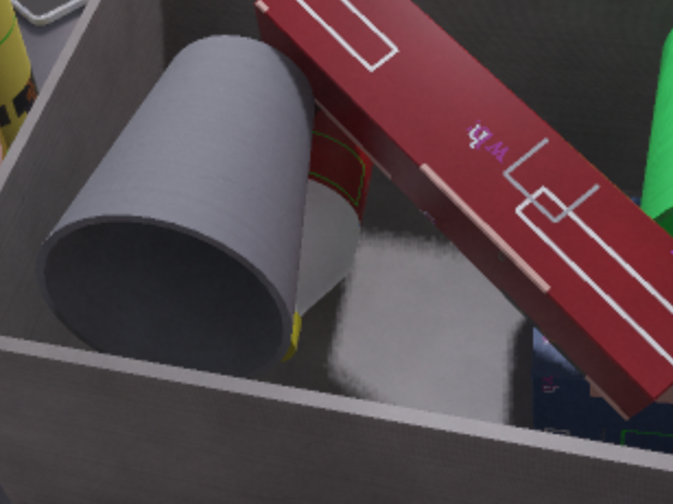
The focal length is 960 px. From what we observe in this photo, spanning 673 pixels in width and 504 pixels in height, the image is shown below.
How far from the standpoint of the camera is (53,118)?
1.184 feet

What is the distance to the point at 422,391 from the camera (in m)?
0.469

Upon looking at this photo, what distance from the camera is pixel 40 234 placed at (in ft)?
1.196

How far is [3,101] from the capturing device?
53.5 centimetres

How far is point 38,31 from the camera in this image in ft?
2.111

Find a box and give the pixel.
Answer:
(501, 182)

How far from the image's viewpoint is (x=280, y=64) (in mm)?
363

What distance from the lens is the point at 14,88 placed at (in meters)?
0.537
